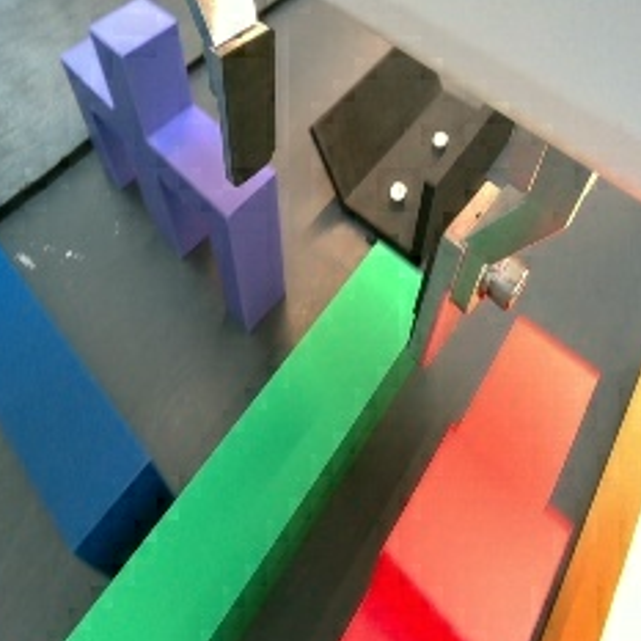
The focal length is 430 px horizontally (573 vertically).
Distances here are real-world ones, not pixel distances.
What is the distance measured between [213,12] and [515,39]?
114mm

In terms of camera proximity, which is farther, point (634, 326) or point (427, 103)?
point (427, 103)

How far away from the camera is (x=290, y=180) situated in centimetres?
29.5

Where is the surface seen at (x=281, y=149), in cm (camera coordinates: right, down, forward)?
(-2.8, -9.2, 30.9)

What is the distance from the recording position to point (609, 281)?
25.4cm

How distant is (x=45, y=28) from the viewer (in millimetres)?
292

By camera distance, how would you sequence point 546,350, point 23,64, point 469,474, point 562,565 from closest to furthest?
point 469,474 → point 546,350 → point 562,565 → point 23,64

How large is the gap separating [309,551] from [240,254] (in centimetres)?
10.6

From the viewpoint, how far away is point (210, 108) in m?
0.333

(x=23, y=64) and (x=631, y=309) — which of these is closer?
(x=631, y=309)

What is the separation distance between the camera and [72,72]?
24.3 centimetres

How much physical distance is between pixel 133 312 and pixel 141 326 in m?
0.010

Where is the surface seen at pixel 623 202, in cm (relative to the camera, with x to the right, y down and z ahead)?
(19.4, -5.7, 28.2)

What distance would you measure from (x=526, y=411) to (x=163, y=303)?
0.194 m

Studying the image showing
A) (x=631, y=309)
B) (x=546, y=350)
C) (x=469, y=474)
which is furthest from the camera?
(x=631, y=309)

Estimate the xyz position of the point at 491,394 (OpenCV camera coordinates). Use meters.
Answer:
(0.058, 0.019, 0.147)

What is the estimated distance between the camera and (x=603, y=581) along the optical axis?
0.474 feet

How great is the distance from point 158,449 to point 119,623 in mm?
74

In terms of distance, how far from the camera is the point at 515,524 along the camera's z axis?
9.6 centimetres

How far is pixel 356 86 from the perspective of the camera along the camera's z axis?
27.7cm

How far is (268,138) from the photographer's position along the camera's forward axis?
179 millimetres

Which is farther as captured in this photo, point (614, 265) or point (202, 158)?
point (614, 265)

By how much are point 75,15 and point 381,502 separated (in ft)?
1.062
